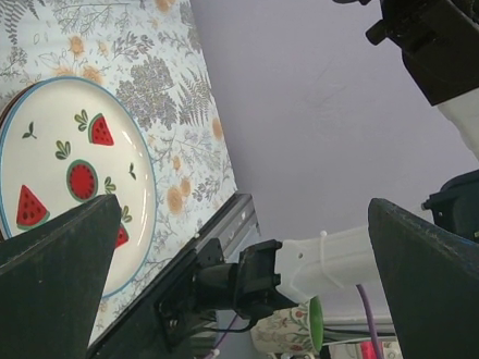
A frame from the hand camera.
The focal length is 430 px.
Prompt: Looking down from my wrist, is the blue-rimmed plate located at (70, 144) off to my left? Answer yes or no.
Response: Yes

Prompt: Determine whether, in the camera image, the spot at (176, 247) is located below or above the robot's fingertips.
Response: Below

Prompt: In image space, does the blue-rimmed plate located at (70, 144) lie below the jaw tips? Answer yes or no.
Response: No

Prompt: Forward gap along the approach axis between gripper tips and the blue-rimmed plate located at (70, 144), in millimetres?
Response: 177 mm

